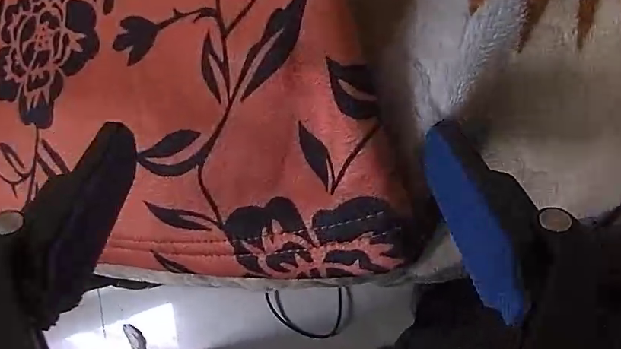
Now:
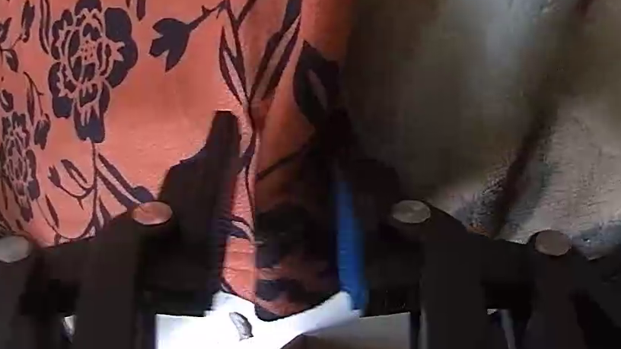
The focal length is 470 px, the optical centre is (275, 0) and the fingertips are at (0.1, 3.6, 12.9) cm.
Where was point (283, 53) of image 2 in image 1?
[262, 61]
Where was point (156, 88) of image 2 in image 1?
[116, 82]
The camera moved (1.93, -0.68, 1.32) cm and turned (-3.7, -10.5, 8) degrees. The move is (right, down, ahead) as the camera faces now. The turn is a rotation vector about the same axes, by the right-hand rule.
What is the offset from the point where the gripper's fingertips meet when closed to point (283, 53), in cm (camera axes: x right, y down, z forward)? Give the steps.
Same point in image 1: (262, 61)
Lens distortion: small
Without the rotation = (262, 61) rotated by (3.7, 10.5, -8) degrees = (355, 26)
Shift in x = 355 − 283 = 72 px
Pixels from centre = 355 − 275 = 80 px
Depth = (focal length × move right − pixels from centre × move ahead) / shift = (470 × 1.93 − 80 × 1.32) / 72 = (907.1 − 105.6) / 72 = 801.5 / 72 = 11.1 cm
Right of the camera = (x − centre x) × depth / focal length = (283 − 275) × 11.1 / 470 = 0.2 cm
Down from the camera = (y − centre y) × depth / focal length = (53 − 0) × 11.1 / 470 = 1.3 cm
Offset = (right, down, depth) − fingertips = (0.2, 1.3, 11.1) − (0.1, 3.6, 12.9) = (0.1, -2.3, -1.8) cm
Would closing now pinch that exact spot? no
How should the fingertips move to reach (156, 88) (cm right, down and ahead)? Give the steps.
Same point in image 1: (116, 82)
Lens distortion: small
Without the rotation = (116, 82) rotated by (3.7, 10.5, -8) degrees = (218, 63)
Shift in x = 218 − 156 = 62 px
Pixels from centre = 218 − 275 = -57 px
Depth = (focal length × move right − pixels from centre × move ahead) / shift = (470 × 1.93 − (-57) × 1.32) / 62 = (907.1 − (-75.24)) / 62 = 982.34 / 62 = 15.8 cm
Right of the camera ≈ -4.2 cm
Down from the camera ≈ 3.1 cm
Offset = (right, down, depth) − fingertips = (-4.2, 3.1, 15.8) − (0.1, 3.6, 12.9) = (-4.3, -0.5, 2.9) cm
Would closing now pinch that exact spot? no
